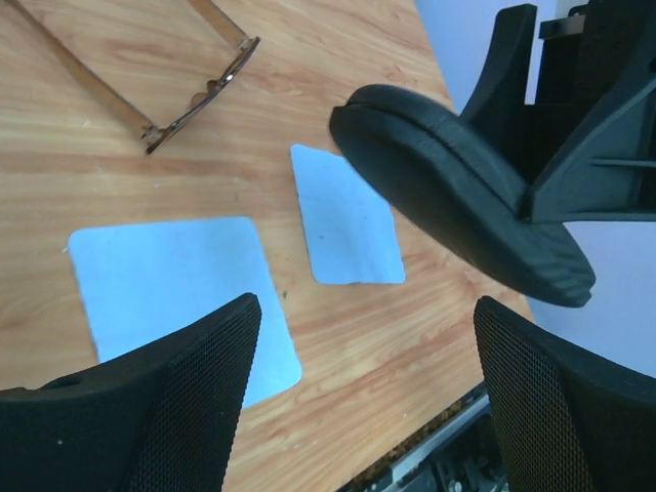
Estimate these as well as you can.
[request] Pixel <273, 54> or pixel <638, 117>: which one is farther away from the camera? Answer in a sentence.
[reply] Of pixel <273, 54> and pixel <638, 117>, the more distant from the viewpoint is pixel <273, 54>.
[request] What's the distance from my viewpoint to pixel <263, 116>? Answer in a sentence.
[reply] Looking through the camera, pixel <263, 116> is about 42.1 cm away.
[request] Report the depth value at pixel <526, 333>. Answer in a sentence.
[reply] Relative to the camera, pixel <526, 333> sits at a depth of 10.4 cm.
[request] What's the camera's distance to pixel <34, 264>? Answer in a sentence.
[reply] The photo places pixel <34, 264> at a depth of 25.7 cm.
